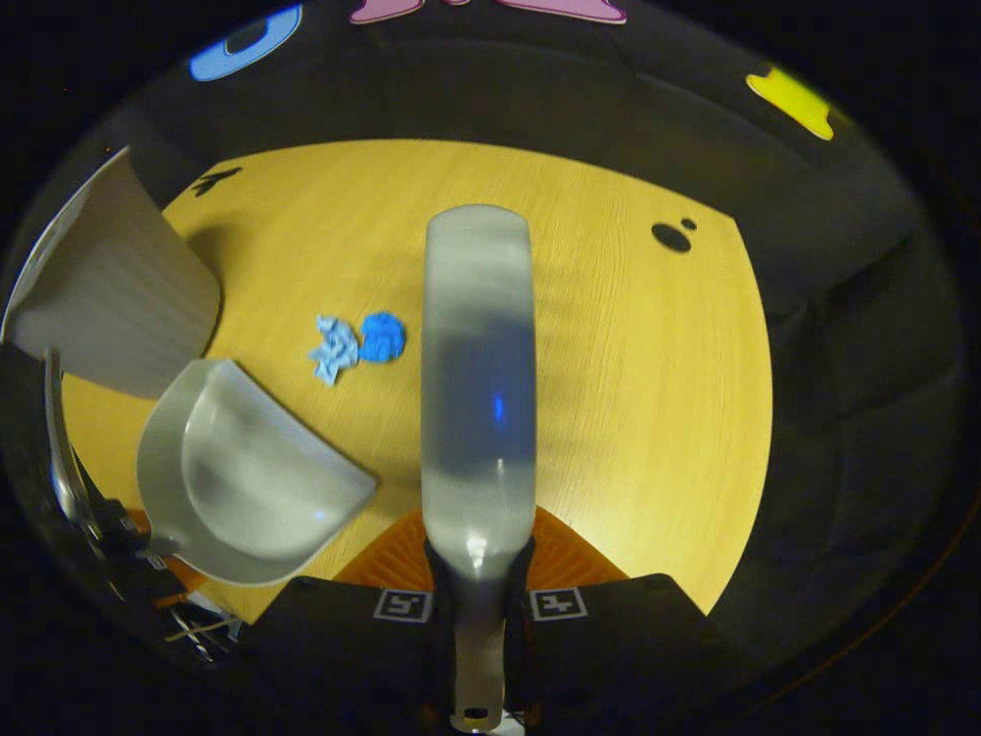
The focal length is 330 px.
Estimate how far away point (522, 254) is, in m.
0.11
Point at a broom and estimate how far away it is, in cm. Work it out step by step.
Location: (478, 388)
Opposite edges: (422, 469), (535, 469)
Size in the image = 535 - 422 = 113 px
Real size ≈ 3.5 cm
Distance from the camera = focal length · real size / size in the image = 330 · 3.5 / 113 = 10.2 cm
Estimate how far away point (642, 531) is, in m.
0.19
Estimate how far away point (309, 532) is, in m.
0.20
